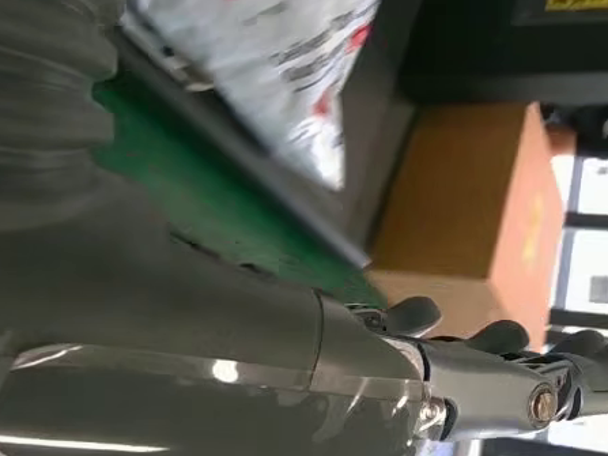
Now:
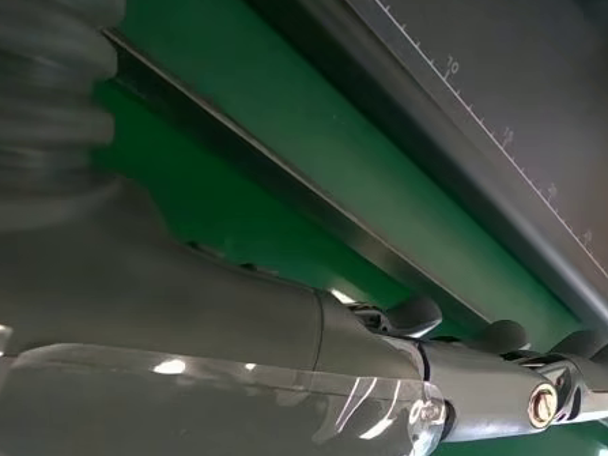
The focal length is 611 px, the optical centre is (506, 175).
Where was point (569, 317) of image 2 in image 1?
[306, 249]
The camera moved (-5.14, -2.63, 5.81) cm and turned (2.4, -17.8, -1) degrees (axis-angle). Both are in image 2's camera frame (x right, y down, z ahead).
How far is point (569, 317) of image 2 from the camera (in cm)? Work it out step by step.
Same point in image 1: (306, 249)
Lens distortion: small
Corrected for the turn = (306, 249) rotated by (-2.4, 17.8, 1) degrees = (501, 269)
Parallax in x = 501 - 569 = -68 px
Pixels from centre = 501 - 506 = -5 px
Depth = (focal length * move right - pixels from centre * move ahead) / parallax = (611 * (-5.14) - (-5) * 5.81) / (-68) = (-3140.54 - (-29.05)) / (-68) = -3111.49 / (-68) = 45.8 cm
